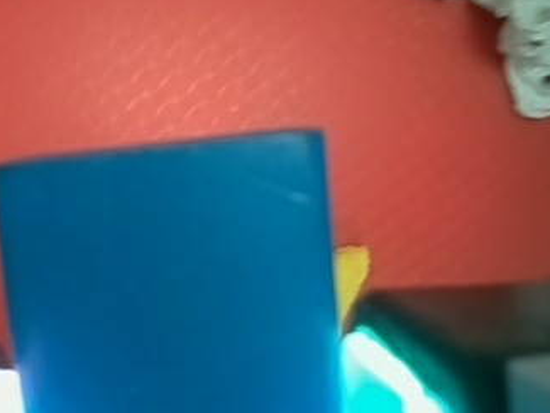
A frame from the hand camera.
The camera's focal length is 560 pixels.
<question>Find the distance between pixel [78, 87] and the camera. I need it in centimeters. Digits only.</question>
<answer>21.2</answer>
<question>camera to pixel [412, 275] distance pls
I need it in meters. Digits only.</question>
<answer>0.248</answer>
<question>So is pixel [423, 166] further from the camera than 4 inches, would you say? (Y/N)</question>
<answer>Y.</answer>
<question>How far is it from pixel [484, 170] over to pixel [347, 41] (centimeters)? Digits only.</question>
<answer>8.0</answer>
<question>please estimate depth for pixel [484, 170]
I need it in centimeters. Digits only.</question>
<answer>24.9</answer>
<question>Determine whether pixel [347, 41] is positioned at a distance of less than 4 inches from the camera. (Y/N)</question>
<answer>N.</answer>
